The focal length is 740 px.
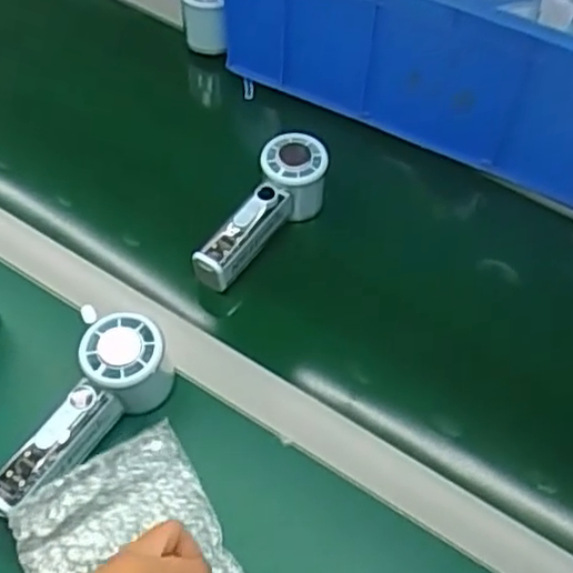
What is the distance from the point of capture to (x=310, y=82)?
2.430 feet

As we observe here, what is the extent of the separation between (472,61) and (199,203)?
1.317 feet

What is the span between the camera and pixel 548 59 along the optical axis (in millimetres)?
604

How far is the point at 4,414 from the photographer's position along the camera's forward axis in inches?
24.01

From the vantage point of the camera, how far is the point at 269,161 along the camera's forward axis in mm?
644

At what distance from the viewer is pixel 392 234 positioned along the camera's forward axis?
666mm

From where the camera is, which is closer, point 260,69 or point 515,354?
point 515,354

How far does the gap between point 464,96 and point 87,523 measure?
0.474 metres

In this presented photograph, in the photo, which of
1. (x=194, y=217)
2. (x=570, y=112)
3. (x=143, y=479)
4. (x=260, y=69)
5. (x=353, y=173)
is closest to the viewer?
(x=143, y=479)

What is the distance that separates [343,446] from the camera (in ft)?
2.451

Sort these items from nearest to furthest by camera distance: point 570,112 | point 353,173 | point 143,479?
1. point 143,479
2. point 570,112
3. point 353,173

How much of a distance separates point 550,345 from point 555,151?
174 mm

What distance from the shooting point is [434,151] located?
710 millimetres

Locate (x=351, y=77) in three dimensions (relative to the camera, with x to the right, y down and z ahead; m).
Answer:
(0.063, -0.202, 0.716)

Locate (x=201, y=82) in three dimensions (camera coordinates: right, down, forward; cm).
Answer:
(-9.6, -23.2, 85.3)

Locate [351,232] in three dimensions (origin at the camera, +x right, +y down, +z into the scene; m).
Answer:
(0.059, -0.049, 0.672)

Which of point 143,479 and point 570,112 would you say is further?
point 570,112

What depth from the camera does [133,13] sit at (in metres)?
0.897

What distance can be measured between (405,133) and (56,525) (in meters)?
0.464

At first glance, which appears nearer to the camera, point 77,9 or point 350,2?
point 350,2

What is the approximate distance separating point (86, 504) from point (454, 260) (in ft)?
1.215

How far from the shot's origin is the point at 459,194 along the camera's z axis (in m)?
0.697

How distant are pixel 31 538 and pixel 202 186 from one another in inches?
20.72
